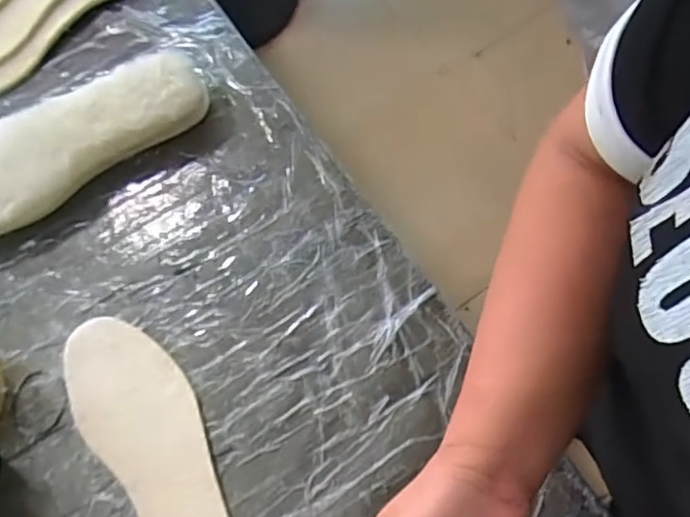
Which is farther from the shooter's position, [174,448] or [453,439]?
[174,448]

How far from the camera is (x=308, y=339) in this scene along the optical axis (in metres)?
0.554

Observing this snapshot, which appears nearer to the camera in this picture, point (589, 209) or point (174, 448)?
point (589, 209)

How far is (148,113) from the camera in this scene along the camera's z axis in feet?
1.977

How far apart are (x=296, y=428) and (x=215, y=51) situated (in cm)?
40.0

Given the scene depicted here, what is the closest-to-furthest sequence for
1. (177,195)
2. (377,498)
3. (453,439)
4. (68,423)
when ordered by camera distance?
(453,439), (377,498), (68,423), (177,195)

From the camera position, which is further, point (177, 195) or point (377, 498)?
point (177, 195)

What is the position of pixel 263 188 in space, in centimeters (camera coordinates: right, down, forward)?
(-7.7, -6.7, 61.5)

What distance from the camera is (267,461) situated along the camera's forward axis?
1.714ft

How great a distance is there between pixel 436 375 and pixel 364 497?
115 millimetres

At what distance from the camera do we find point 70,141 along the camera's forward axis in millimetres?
601

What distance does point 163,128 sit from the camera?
615mm

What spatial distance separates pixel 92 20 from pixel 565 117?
548 mm

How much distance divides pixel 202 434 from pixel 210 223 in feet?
0.640

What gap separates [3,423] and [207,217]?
0.251 metres

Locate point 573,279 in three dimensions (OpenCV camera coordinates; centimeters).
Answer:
(12.6, 1.2, 33.3)

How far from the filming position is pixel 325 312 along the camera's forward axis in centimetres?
55.8

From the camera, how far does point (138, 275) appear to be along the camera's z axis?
23.54 inches

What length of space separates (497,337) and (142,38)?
1.776ft

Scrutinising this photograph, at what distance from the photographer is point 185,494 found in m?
0.515

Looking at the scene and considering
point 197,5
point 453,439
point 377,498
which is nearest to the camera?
point 453,439

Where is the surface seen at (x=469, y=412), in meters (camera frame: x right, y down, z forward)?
(0.068, 0.084, 0.330)

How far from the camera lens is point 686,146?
25.6 centimetres
